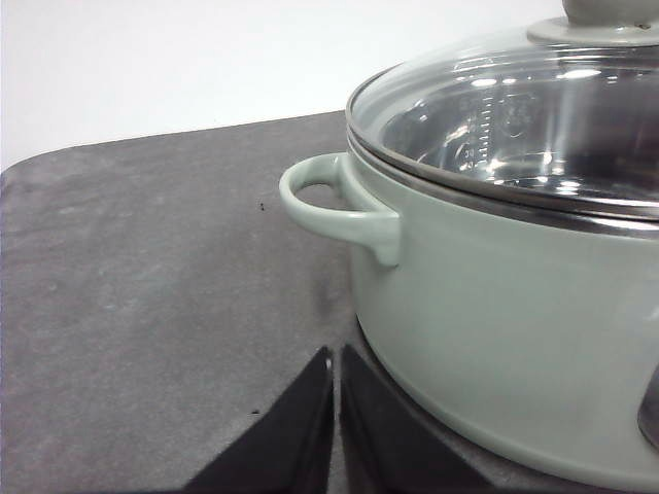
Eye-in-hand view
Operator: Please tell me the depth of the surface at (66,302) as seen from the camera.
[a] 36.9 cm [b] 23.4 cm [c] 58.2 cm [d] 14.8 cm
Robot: a
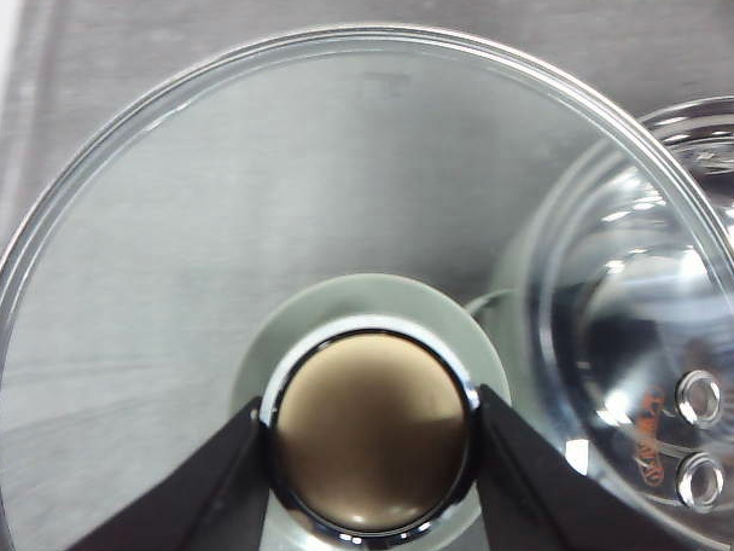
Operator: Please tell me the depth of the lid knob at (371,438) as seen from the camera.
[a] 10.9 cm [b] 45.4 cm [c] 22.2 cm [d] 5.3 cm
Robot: a
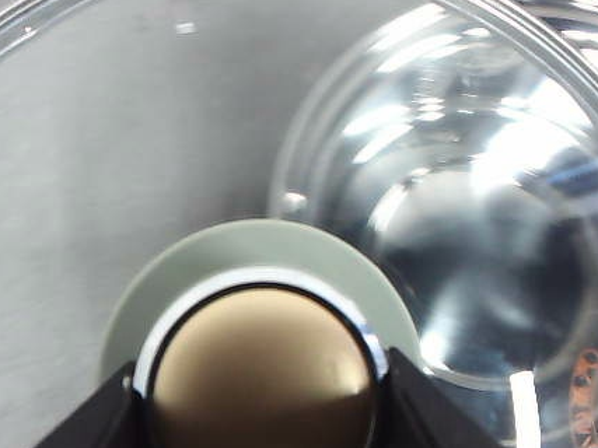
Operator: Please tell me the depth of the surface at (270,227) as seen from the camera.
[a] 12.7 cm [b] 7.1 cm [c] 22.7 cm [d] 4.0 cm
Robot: a
